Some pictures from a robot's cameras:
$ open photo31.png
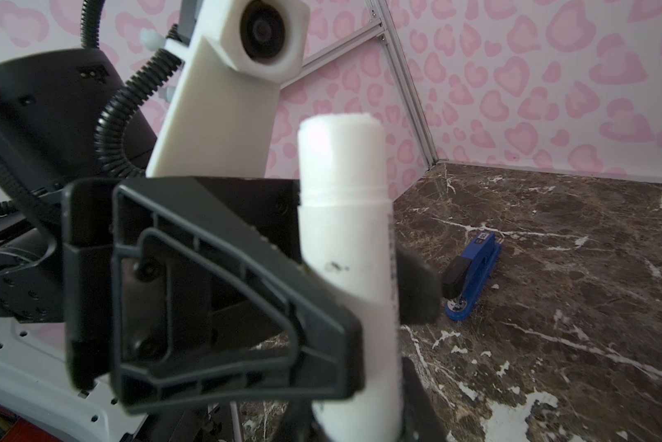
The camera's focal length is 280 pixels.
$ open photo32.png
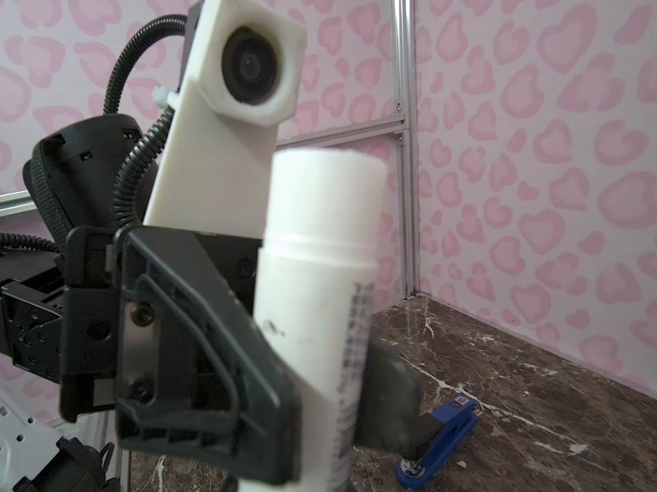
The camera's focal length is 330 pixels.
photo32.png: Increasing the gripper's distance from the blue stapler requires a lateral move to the left.
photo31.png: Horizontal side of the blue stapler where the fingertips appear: left
